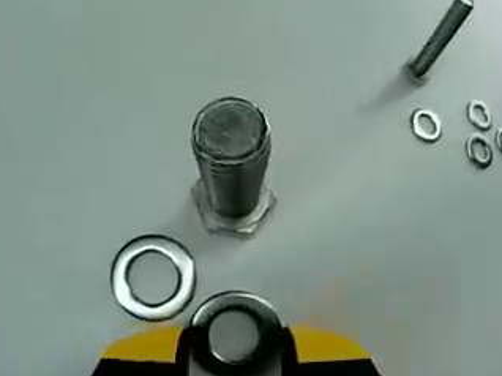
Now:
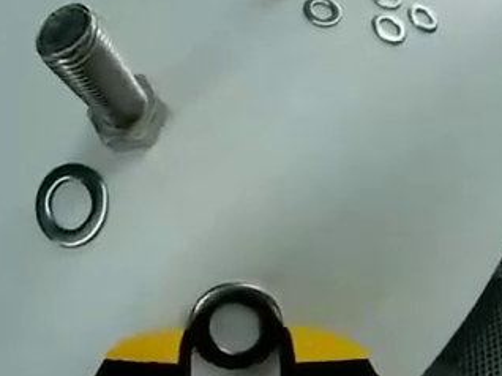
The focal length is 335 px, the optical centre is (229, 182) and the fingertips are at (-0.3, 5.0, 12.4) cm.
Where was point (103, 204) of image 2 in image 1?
[189, 284]
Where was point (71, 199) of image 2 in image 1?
[156, 272]
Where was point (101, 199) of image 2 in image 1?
[188, 279]
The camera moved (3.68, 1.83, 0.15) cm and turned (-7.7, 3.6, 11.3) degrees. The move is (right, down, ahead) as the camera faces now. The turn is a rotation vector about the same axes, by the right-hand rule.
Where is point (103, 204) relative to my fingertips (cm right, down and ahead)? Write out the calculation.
In image 1: (189, 284)
Lens distortion: too large to triangulate
Estimated depth: about 13.7 cm
Right of the camera: about -5.4 cm
Down from the camera: about 1.0 cm
Offset = (right, down, depth) - fingertips = (-5.4, 1.0, 13.7) - (-0.3, 5.0, 12.4) = (-5.1, -4.0, 1.3) cm
Between the fingers? no
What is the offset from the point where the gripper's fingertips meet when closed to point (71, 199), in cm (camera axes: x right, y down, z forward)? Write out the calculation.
In image 1: (156, 272)
Lens distortion: too large to triangulate
Estimated depth: about 13.8 cm
Right of the camera: about -7.1 cm
Down from the camera: about 0.8 cm
Offset = (right, down, depth) - fingertips = (-7.1, 0.8, 13.8) - (-0.3, 5.0, 12.4) = (-6.8, -4.2, 1.4) cm
Between the fingers? no
